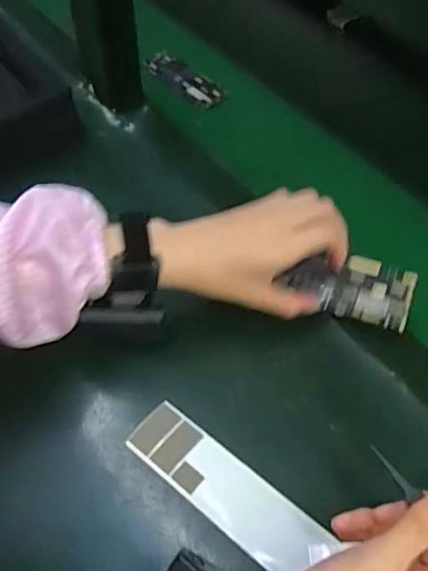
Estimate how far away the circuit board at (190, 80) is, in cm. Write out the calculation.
Opposite edges: (151, 58), (219, 103)
True span ≈ 9.8 cm
Span in the image = √((219 - 151)² + (103 - 58)²) = 82 px
Focal length ≈ 550 px
Distance = focal length · true span / span in the image = 550 · 9.8 / 82 = 65.7 cm
